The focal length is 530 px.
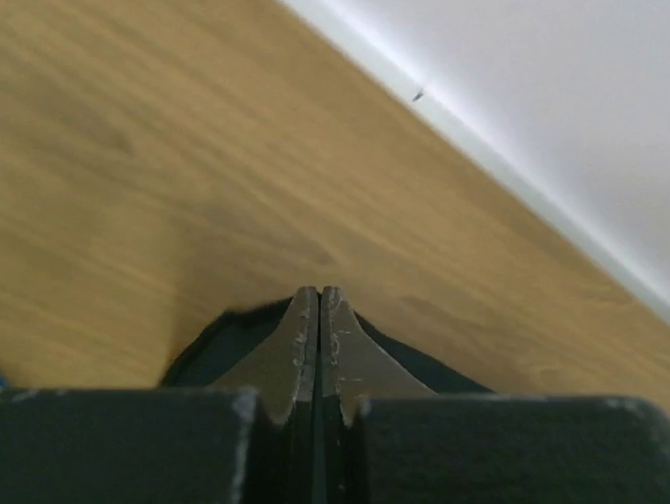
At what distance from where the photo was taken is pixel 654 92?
0.295 m

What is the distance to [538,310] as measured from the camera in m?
0.386

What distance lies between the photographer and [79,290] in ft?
0.735

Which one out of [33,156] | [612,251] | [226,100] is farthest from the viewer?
[612,251]

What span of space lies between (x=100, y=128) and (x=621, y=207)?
1.187ft

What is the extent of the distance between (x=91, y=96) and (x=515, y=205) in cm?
28.8

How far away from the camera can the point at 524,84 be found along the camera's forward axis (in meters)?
0.324

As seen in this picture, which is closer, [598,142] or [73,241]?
[73,241]

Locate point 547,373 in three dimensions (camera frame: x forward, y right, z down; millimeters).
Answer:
(383, 152, 86)

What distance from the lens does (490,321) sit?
0.358 m

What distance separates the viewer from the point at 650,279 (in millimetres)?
466

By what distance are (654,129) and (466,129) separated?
114 millimetres

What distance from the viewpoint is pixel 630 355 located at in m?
0.443

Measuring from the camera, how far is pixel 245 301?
26.5 centimetres

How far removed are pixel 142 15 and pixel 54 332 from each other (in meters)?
0.156

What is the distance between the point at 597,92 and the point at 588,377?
0.217 meters

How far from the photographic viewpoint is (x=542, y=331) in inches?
15.20

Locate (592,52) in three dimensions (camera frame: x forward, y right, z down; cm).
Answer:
(28.5, 14.0, -10.9)

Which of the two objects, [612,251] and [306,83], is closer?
[306,83]

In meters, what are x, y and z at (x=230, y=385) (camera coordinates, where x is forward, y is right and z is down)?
(0.080, -0.016, 0.020)

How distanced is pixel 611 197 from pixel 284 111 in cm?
25.6

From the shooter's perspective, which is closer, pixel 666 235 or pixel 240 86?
pixel 240 86

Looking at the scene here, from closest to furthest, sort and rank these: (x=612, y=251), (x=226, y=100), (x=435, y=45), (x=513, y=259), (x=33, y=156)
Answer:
(x=33, y=156)
(x=226, y=100)
(x=435, y=45)
(x=513, y=259)
(x=612, y=251)
